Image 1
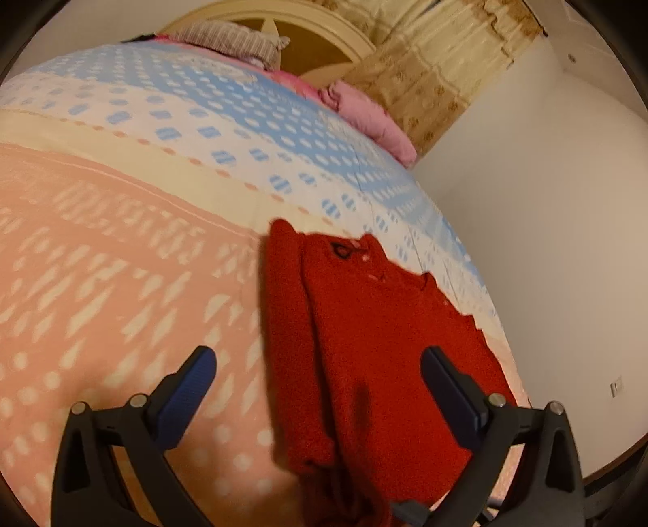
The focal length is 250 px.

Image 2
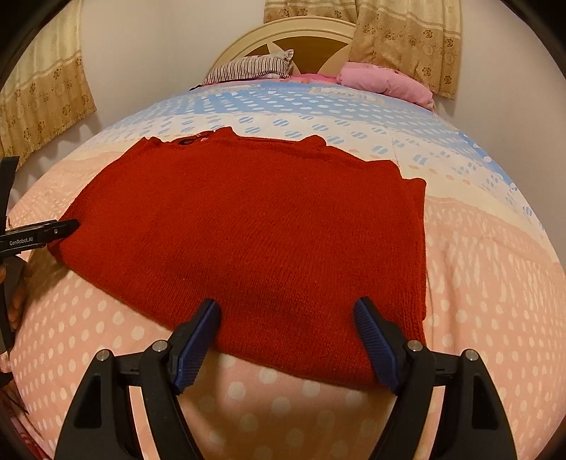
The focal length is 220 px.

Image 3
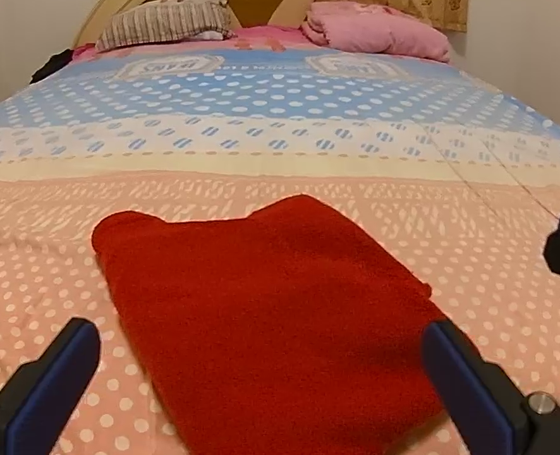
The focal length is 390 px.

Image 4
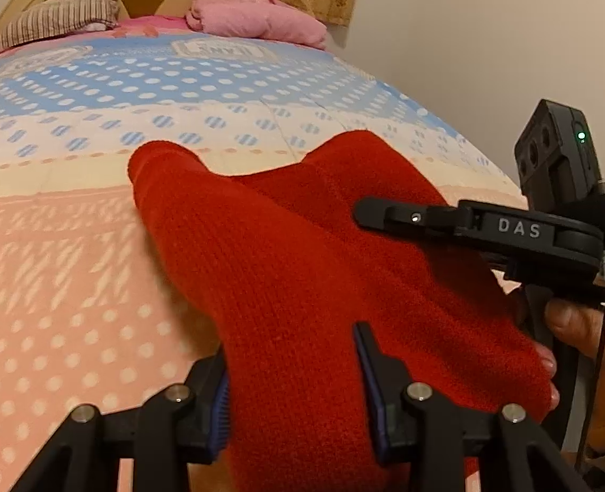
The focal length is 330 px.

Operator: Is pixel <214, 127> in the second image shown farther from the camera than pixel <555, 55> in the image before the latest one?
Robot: No.
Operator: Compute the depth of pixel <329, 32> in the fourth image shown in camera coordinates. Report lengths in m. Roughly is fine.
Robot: 1.62
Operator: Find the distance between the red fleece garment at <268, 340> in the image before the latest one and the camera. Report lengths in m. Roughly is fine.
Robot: 0.22
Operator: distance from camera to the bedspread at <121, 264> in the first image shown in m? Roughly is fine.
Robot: 0.11
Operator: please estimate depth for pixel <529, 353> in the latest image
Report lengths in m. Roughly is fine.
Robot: 0.12
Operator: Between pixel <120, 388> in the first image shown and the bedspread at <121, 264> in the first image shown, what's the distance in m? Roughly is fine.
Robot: 0.07
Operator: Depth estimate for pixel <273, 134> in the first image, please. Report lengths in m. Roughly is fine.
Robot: 0.36
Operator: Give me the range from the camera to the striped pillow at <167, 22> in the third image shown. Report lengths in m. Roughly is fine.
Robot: 1.42
